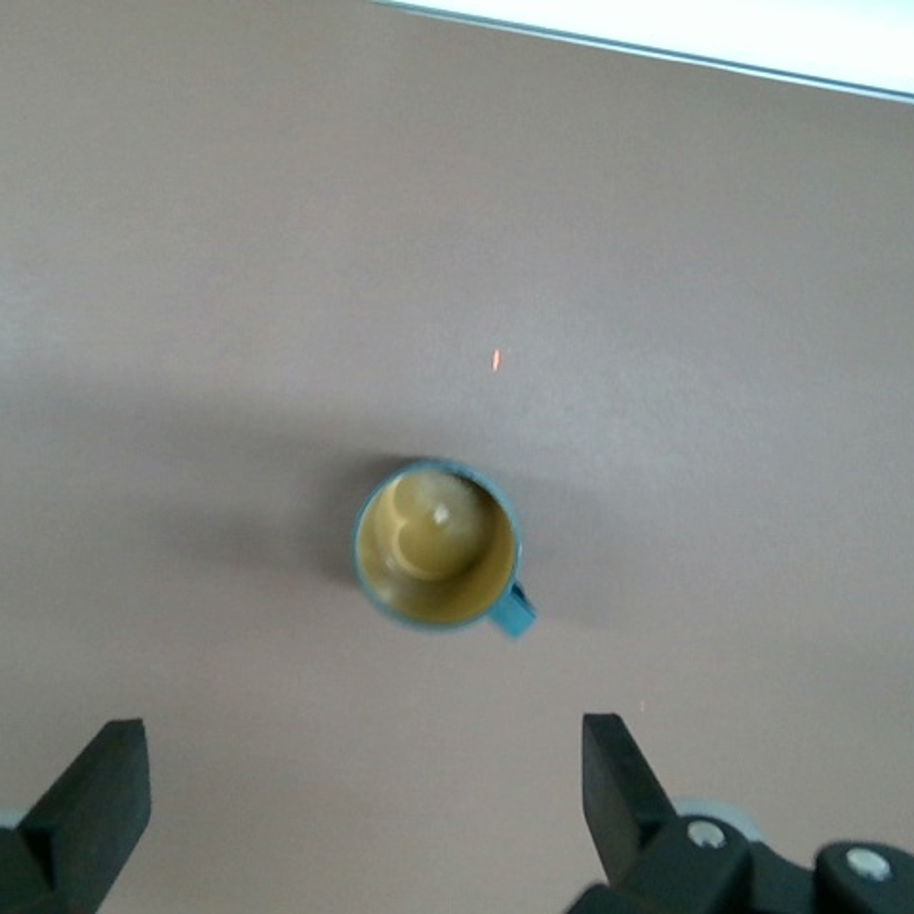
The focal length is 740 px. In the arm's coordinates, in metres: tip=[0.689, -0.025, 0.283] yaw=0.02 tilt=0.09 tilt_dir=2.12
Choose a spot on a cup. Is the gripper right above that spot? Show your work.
Cup: at (437, 547)
Spot straight below the gripper: (414, 541)
Gap right in the image ≈ 0.014 m
Gap up in the image ≈ -0.004 m
Image right, in the arm's axes = (cos(yaw), sin(yaw)) = (cos(0.02), sin(0.02)) = (1.000, 0.020)
Image up, in the arm's axes = (-sin(yaw), cos(yaw)) = (-0.020, 1.000)
Move = gap right * image right + gap up * image up = 0.014 * (1.000, 0.020) + (-0.004) * (-0.020, 1.000) = (0.014, -0.004) m
Target = tip + move = (0.689, -0.025) + (0.014, -0.004) = (0.703, -0.029) m
Distance to move = sqrt(0.014^2 + (-0.004)^2) = 0.015 m
Lined up (within 0.02 m)? 0.015 < 0.02, so yes
